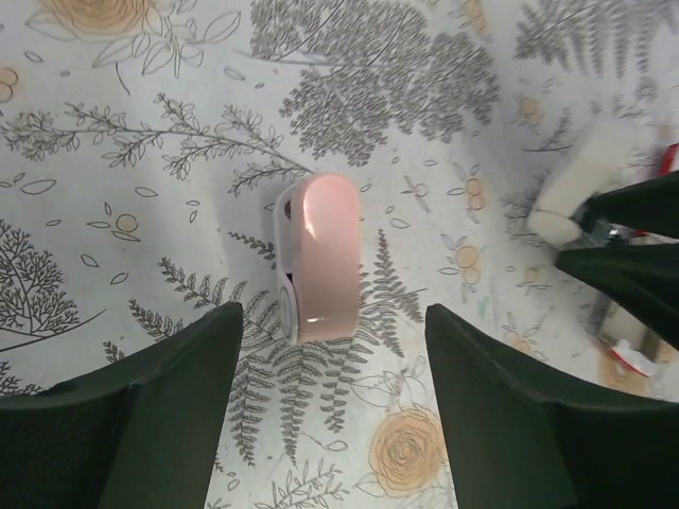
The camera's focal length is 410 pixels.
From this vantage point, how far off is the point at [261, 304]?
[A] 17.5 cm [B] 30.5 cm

[A] 17.5 cm

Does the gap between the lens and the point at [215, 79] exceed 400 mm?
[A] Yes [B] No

[B] No

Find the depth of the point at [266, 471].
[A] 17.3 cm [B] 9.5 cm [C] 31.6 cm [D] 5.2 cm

[A] 17.3 cm

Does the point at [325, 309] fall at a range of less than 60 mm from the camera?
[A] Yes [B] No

[B] No

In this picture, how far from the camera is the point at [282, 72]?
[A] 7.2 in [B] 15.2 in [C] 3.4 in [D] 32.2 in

[A] 7.2 in

